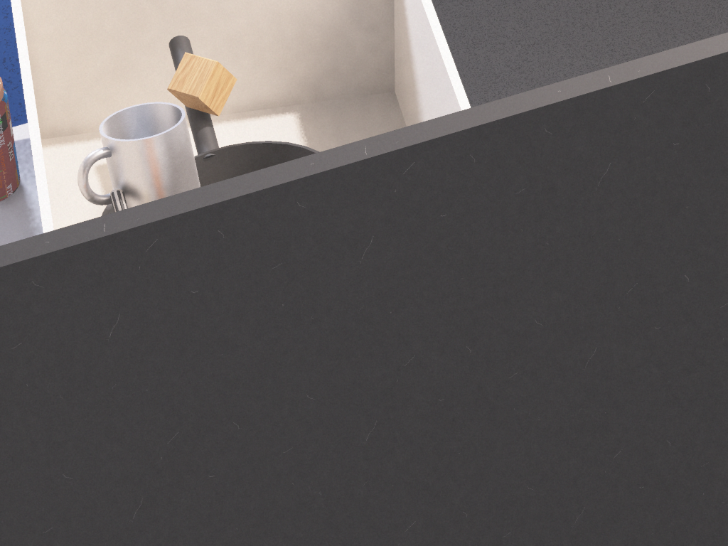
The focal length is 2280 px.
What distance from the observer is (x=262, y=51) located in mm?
2383

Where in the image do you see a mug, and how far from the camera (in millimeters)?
(143, 154), 2075 millimeters

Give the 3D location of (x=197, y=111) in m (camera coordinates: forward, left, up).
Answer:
(2.224, 0.162, 0.158)

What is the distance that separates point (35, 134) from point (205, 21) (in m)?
0.335

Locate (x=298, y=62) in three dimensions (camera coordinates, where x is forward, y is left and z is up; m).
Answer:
(2.402, 0.069, 0.222)

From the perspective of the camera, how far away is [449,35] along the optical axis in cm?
382.3

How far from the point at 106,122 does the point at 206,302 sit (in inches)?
22.41

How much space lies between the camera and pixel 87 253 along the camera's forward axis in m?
1.512

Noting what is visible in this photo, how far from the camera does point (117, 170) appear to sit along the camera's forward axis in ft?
6.873

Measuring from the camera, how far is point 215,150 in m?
2.185

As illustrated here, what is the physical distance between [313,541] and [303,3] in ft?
2.412

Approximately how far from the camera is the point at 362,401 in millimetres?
1722

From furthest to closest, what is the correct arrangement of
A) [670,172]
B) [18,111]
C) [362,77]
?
[18,111] > [362,77] > [670,172]

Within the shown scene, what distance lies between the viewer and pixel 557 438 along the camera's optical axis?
6.071 feet

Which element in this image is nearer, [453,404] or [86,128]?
[453,404]

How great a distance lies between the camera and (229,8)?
233.7 cm

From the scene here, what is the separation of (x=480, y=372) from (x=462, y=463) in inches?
3.91
